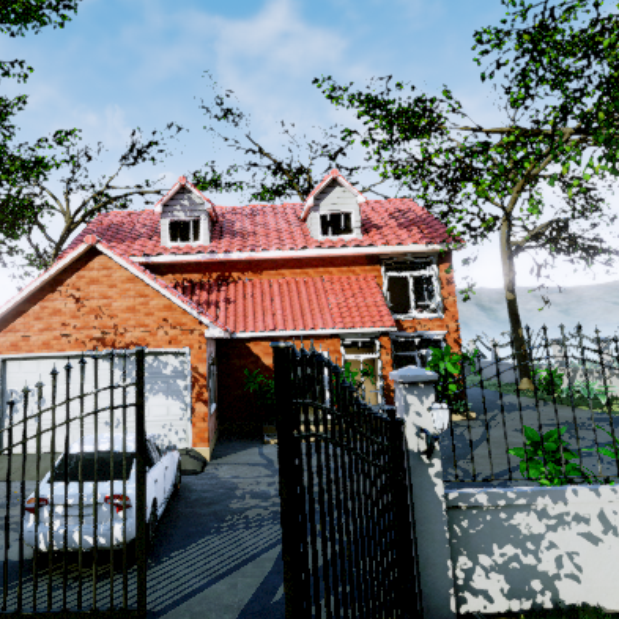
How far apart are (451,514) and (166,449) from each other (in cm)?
562

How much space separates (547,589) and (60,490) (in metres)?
6.03

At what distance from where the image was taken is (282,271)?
64.5ft

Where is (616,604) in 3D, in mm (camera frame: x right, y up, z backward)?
(3180, -3086, -6310)

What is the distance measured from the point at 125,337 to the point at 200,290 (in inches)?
240

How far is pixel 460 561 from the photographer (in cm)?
614

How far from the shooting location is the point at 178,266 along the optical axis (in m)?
19.2

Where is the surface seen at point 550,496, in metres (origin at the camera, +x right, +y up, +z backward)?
(2.57, -2.01, -6.28)

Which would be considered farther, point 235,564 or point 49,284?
point 49,284

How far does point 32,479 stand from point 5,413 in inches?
92.5

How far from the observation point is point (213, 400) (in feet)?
51.0

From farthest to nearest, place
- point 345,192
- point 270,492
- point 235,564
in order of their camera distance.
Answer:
1. point 345,192
2. point 270,492
3. point 235,564

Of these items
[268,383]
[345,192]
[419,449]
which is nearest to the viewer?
[419,449]

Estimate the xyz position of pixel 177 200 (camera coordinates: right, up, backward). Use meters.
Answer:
(-5.40, 4.40, -19.32)

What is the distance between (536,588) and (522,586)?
0.15 metres

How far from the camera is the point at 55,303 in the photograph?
42.2 feet

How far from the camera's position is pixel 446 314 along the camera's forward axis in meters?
20.3

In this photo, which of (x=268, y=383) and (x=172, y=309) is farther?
(x=268, y=383)

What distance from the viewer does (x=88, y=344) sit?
1291cm

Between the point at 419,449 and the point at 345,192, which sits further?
the point at 345,192

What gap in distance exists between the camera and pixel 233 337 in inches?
678

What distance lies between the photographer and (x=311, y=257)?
19838 mm

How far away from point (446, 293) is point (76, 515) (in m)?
16.3
